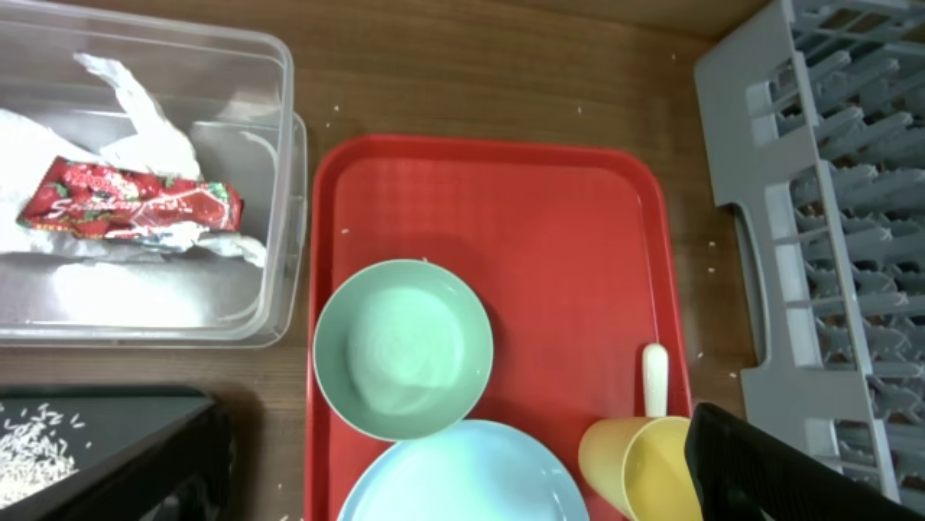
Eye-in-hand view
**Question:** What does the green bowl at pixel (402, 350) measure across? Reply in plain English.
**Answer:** The breadth of the green bowl at pixel (402, 350) is about 11.9 centimetres.

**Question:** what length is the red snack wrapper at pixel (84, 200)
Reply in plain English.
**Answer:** Judging from the image, the red snack wrapper at pixel (84, 200) is about 13.4 centimetres long.

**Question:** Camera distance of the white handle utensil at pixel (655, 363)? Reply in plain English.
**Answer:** The white handle utensil at pixel (655, 363) is at a depth of 38.6 centimetres.

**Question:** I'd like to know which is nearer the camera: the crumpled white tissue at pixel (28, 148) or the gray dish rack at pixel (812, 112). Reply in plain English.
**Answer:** Checking the crumpled white tissue at pixel (28, 148) against the gray dish rack at pixel (812, 112), the one with less depth is the crumpled white tissue.

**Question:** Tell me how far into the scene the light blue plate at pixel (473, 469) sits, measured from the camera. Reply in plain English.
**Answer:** The camera is separated from the light blue plate at pixel (473, 469) by 34.4 centimetres.

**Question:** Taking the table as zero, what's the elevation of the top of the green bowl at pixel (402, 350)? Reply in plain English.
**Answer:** The top of the green bowl at pixel (402, 350) is 4.1 centimetres above the table.

